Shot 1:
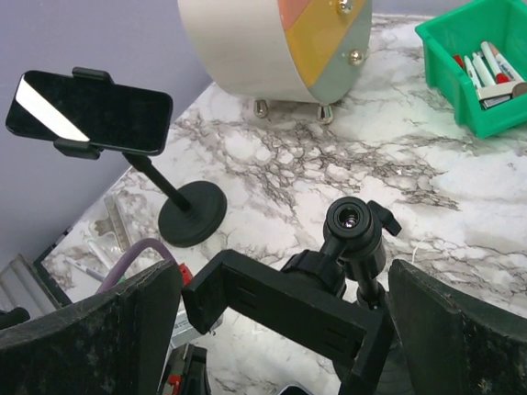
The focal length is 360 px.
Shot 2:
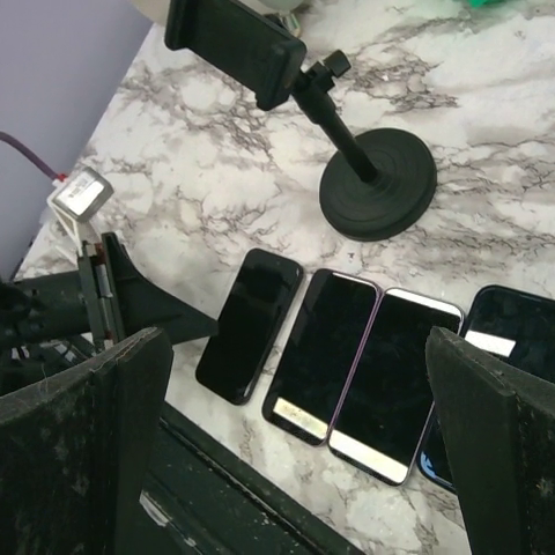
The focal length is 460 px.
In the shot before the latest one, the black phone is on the left.
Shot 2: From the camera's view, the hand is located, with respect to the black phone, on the left.
